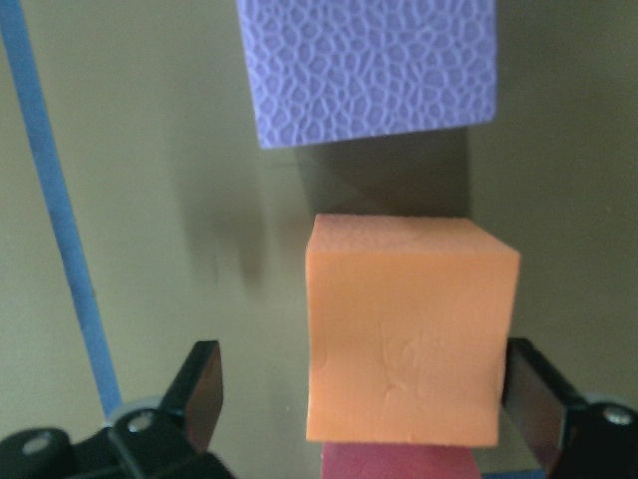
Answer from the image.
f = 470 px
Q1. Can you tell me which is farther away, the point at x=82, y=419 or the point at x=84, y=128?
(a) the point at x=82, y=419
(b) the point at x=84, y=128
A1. (a)

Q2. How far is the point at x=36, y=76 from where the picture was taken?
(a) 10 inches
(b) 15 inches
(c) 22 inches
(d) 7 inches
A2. (d)

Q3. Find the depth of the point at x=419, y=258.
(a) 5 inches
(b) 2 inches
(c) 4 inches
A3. (a)

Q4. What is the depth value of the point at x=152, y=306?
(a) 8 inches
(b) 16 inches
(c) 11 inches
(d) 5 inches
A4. (a)

